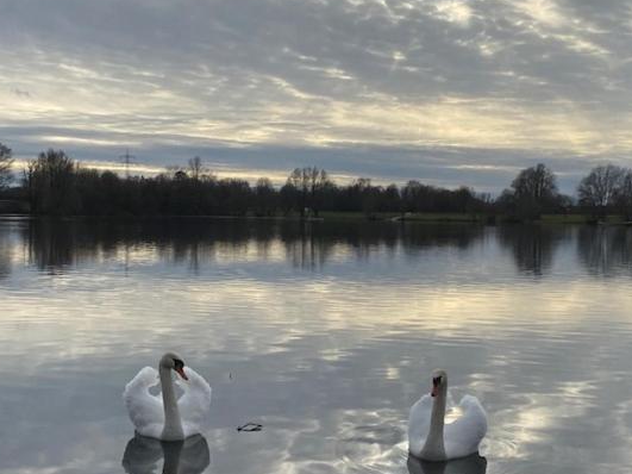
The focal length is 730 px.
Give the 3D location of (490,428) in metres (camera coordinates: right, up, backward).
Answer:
(2.14, -2.34, -8.87)

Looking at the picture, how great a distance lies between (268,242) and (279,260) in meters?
16.6

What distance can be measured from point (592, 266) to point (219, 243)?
76.2 ft

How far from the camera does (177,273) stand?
1043 inches

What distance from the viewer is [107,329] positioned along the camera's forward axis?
586 inches

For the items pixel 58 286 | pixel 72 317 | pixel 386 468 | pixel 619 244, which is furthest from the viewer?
pixel 619 244

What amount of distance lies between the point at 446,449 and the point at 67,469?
12.8 ft

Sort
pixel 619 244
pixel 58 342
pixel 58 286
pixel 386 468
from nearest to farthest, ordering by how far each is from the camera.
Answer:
1. pixel 386 468
2. pixel 58 342
3. pixel 58 286
4. pixel 619 244

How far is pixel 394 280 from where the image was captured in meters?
25.4

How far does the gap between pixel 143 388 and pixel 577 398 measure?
236 inches

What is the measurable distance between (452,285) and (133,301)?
10.5 metres

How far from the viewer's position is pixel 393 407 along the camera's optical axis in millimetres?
9643

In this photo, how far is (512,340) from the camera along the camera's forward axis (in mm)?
14533

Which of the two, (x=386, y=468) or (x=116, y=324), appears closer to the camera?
(x=386, y=468)

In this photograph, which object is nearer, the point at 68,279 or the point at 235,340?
the point at 235,340

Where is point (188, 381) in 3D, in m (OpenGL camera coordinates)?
(-1.51, -1.72, -8.67)

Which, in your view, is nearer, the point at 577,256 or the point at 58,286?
the point at 58,286

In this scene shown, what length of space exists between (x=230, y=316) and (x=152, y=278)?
8688mm

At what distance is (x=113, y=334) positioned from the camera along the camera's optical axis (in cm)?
1437

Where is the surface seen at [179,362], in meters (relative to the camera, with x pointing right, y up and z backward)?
(-1.54, -1.42, -8.24)

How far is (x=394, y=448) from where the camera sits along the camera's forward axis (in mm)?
8034

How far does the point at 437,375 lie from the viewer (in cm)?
759

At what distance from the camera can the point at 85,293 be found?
20226 millimetres
